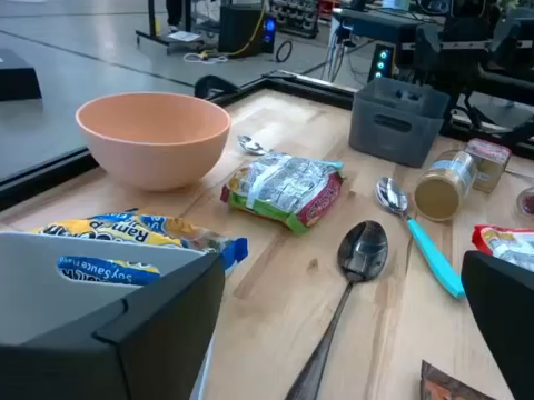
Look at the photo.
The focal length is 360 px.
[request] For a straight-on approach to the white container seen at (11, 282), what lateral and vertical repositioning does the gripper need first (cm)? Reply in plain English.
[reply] 18 cm to the left and 6 cm down to line up with the white container seen at (11, 282).
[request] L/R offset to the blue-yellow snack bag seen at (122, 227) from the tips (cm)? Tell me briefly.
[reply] From here, 14 cm to the left.
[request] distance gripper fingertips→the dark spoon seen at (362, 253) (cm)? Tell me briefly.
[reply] About 23 cm from the dark spoon seen at (362, 253).
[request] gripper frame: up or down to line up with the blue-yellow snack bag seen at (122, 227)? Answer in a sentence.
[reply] To aim directly at the blue-yellow snack bag seen at (122, 227), the end effector must shift, in its own frame, down.
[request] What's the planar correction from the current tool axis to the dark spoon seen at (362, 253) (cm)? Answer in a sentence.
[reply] The alignment correction needed for the dark spoon seen at (362, 253) in the gripper's own frame is 4 cm to the right and 10 cm down.
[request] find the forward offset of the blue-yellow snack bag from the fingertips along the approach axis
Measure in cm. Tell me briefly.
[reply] Something like 13 cm.
